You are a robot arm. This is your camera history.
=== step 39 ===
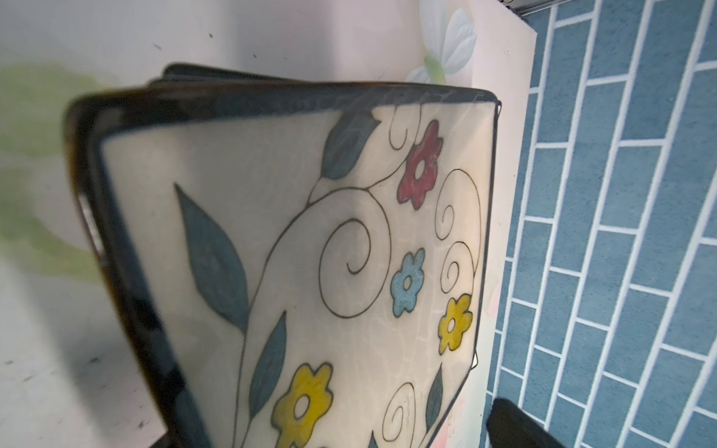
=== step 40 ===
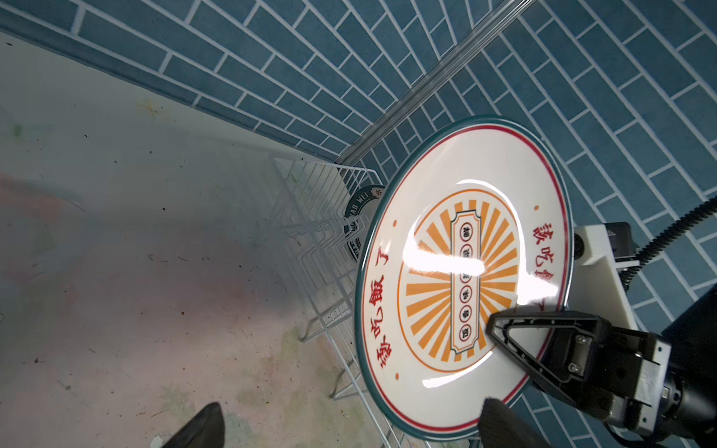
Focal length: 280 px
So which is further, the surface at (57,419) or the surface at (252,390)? the surface at (252,390)
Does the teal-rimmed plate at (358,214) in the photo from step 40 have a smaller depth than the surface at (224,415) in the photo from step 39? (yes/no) no
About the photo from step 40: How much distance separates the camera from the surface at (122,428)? 0.195 metres
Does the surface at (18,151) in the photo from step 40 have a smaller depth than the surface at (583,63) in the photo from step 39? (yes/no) yes
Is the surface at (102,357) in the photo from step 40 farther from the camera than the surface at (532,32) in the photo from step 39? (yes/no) no
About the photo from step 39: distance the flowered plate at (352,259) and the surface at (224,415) 0.068 metres
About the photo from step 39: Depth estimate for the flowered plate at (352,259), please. 0.120 metres
